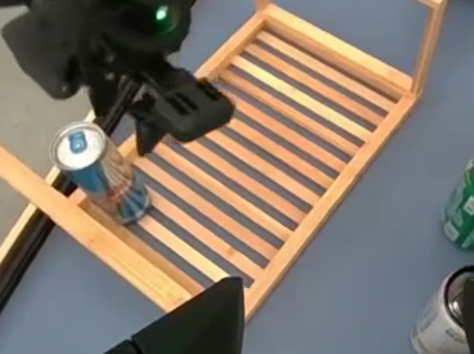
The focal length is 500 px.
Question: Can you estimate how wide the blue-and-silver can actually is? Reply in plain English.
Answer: To fit around the blue-and-silver can, the fingers should spread 49 millimetres.

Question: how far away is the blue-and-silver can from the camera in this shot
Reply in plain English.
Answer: The blue-and-silver can lies at roughly 463 millimetres from the camera.

